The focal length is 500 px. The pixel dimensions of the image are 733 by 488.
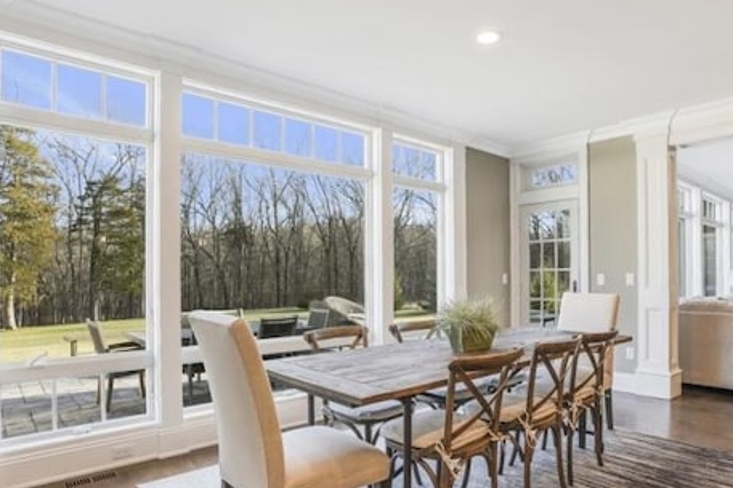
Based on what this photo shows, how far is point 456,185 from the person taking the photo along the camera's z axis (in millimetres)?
5556

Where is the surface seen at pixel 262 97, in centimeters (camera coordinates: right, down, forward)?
(-81, -115, 411)

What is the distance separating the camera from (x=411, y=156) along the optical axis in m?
5.36

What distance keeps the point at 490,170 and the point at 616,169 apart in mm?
1405

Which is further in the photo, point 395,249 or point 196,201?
point 395,249

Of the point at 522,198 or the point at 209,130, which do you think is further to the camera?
the point at 522,198

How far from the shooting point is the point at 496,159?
6083 mm

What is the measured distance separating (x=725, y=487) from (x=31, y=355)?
165 inches

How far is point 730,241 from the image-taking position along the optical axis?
9435 mm

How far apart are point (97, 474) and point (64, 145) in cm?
207

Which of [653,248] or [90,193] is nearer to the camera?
[90,193]

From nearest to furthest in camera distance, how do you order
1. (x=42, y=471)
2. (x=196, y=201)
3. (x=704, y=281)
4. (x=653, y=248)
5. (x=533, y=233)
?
(x=42, y=471)
(x=196, y=201)
(x=653, y=248)
(x=533, y=233)
(x=704, y=281)

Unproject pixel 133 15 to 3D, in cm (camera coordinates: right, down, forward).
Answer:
(-139, -137, 323)

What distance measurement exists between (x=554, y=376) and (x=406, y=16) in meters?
2.27

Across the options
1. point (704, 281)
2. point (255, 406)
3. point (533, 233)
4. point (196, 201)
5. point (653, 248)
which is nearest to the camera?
point (255, 406)

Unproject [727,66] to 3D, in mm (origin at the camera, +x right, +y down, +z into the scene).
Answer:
(2703, -1321, 3685)

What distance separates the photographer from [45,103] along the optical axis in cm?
330

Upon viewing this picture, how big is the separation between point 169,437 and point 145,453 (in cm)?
17

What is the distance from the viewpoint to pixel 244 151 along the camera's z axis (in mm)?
4056

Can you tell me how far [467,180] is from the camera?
5723 mm

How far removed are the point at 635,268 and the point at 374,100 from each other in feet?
10.3

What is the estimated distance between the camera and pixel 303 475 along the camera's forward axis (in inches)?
74.3

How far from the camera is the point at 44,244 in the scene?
3.28m
